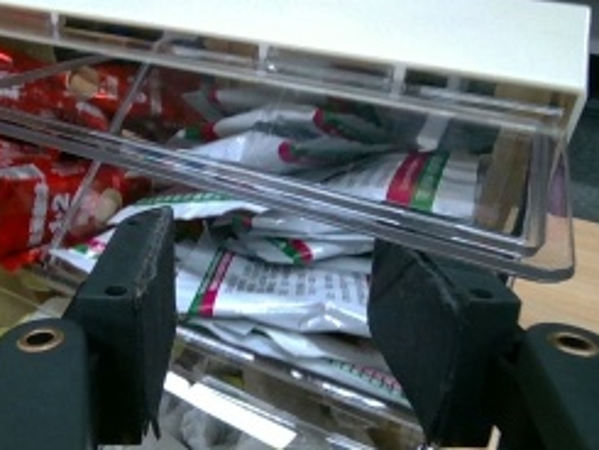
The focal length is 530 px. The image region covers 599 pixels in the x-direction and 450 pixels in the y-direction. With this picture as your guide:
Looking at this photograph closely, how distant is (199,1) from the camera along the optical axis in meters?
0.190

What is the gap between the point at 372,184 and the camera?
16.3 centimetres

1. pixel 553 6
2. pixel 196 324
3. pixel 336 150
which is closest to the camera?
pixel 196 324

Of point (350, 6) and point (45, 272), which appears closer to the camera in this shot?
point (45, 272)

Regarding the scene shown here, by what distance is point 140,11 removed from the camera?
0.182 m

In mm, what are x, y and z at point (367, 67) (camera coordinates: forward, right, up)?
(163, 20, 47)

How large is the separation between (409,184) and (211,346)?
0.074 meters

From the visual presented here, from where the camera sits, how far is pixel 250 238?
176 millimetres

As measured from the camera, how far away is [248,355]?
14.0 centimetres

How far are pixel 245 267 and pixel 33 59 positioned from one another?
0.457 ft

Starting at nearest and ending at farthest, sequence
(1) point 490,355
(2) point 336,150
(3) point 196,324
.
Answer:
1. (1) point 490,355
2. (3) point 196,324
3. (2) point 336,150

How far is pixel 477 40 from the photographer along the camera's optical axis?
166mm

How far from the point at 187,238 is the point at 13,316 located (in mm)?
170

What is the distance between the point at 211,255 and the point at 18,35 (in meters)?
0.118

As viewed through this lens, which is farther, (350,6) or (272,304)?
(350,6)

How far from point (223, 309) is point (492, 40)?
11.2 cm

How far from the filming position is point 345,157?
0.172 metres

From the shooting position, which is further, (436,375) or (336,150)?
(336,150)

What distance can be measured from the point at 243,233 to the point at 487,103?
8.2cm

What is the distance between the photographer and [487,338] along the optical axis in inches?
2.97

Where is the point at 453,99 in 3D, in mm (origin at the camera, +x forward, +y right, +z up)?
(156, 43, 35)

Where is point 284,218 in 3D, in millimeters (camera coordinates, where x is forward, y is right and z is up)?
(173, -5, 2)

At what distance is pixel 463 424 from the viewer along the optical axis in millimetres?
79
